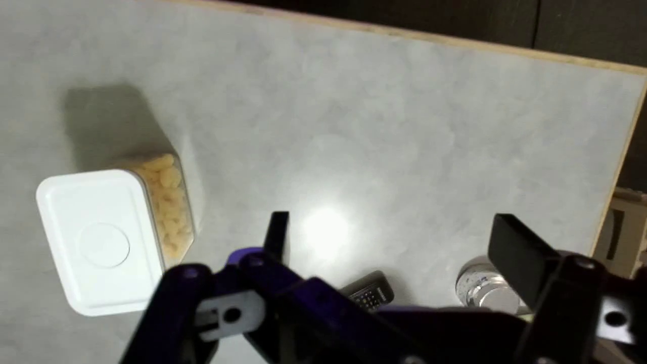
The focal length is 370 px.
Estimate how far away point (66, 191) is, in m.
0.374
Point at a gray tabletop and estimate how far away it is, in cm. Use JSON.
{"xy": [379, 121], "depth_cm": 53.4}
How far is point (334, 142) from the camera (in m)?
0.544
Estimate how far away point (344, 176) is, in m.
0.559
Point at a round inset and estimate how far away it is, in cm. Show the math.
Pixel: (103, 244)
Edge pixels: (85, 226), (121, 263)
Apparent size = sqrt((121 - 85)**2 + (263 - 226)**2) = 52 px
Real size ~ 5.1 cm
Distance from the camera = focal length * real size / apparent size = 370 * 5.1 / 52 = 36.3 cm
